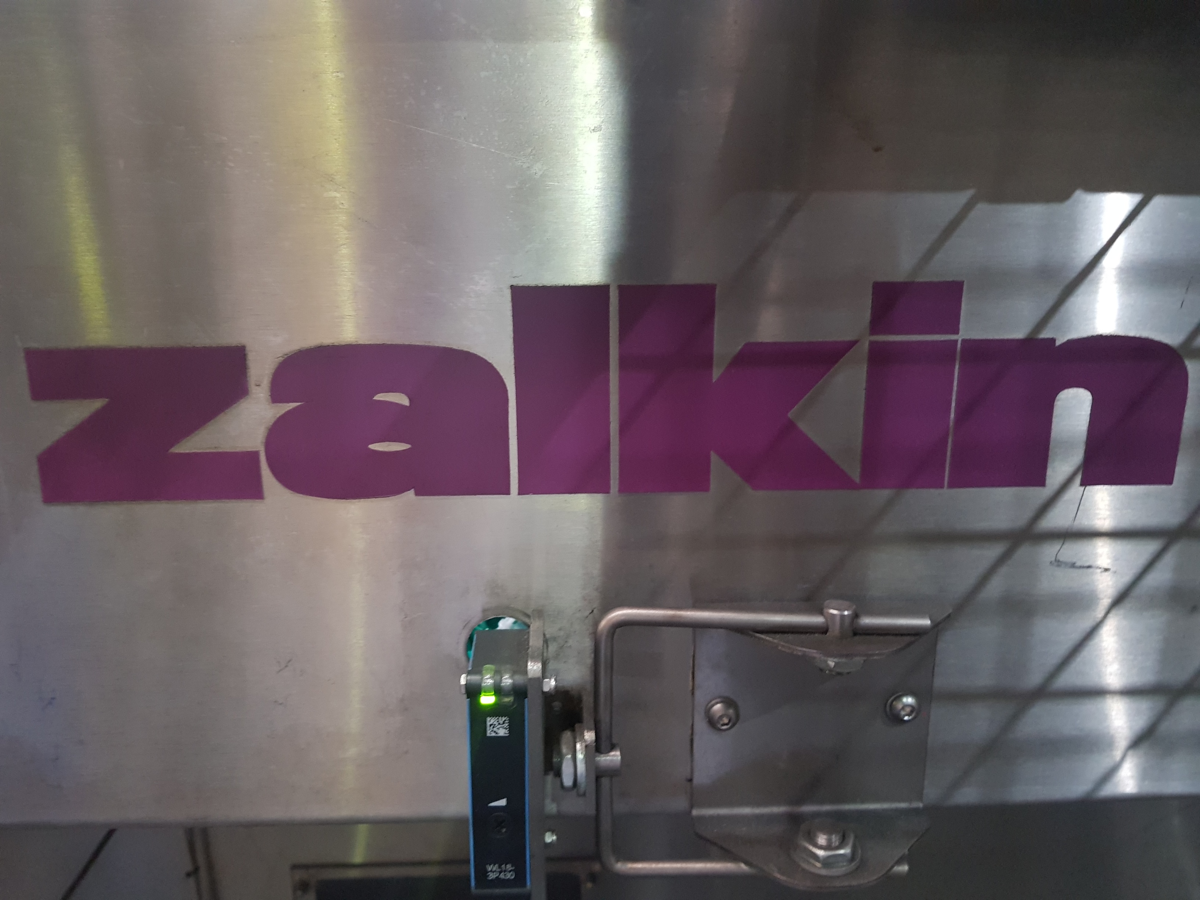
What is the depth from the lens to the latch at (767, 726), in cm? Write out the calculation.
Opposite edges: (597, 742), (928, 742)
Real size parallel to the image plane ≈ 9.8 cm
Size in the image = 928 - 597 = 331 px
Focal length ≈ 900 px
Depth = focal length * real size / size in the image = 900 * 9.8 / 331 = 26.6 cm
